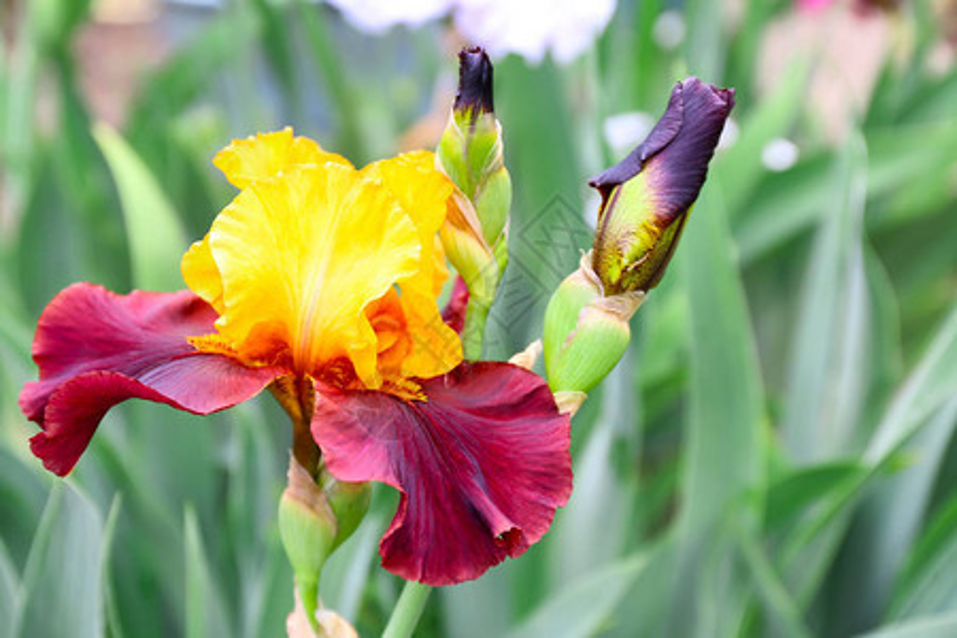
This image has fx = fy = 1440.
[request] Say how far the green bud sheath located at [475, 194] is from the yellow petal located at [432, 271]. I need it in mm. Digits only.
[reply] 21
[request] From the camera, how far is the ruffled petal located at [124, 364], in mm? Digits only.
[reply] 333
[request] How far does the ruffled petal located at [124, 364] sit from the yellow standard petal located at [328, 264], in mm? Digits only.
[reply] 54
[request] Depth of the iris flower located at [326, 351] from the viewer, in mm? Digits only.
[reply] 326
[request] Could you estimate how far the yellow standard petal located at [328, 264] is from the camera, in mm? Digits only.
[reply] 324
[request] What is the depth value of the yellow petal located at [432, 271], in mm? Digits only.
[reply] 331
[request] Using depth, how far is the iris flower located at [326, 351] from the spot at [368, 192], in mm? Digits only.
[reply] 38
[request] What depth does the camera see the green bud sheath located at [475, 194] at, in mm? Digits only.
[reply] 324
